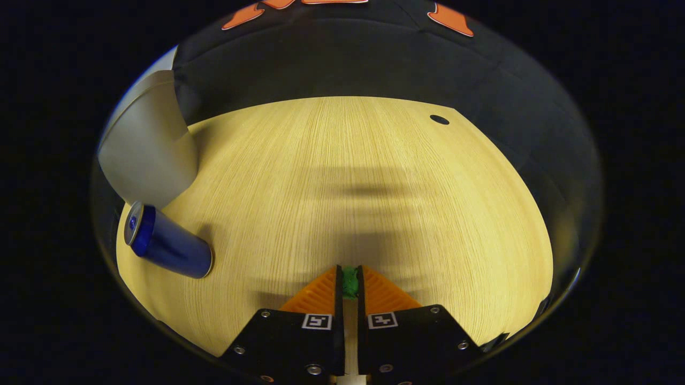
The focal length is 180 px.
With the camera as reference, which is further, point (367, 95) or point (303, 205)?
point (367, 95)

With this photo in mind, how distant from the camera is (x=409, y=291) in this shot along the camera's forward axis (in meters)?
0.146

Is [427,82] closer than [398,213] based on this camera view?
No

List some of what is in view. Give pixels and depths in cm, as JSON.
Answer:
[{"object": "desktop", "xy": [374, 187], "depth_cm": 23.6}]

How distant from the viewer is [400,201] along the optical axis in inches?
8.68

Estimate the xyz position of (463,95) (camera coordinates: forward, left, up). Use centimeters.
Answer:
(36.5, -39.1, 37.3)

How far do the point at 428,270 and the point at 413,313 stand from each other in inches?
4.52

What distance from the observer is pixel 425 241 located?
0.600 ft

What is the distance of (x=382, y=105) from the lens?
1.311 feet

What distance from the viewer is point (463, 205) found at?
8.46 inches

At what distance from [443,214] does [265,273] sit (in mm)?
238

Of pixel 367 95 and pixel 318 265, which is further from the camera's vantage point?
pixel 367 95

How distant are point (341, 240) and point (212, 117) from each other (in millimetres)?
667

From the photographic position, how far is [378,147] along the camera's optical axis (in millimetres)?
289

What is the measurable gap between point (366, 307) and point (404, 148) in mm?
288

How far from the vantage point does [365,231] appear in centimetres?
19.5

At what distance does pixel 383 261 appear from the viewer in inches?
6.69

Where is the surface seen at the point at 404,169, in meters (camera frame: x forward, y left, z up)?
(0.256, -0.096, 0.049)
